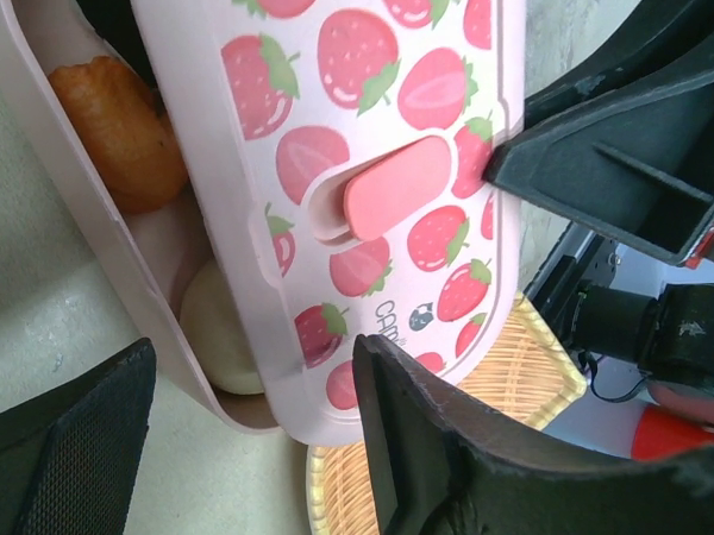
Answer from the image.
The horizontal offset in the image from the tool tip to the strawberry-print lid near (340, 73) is 2.0 centimetres to the right.
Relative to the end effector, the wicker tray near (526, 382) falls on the right.
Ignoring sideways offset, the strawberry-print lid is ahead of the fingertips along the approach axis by 3.0 centimetres.
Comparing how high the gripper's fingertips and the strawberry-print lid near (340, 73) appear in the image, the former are lower.
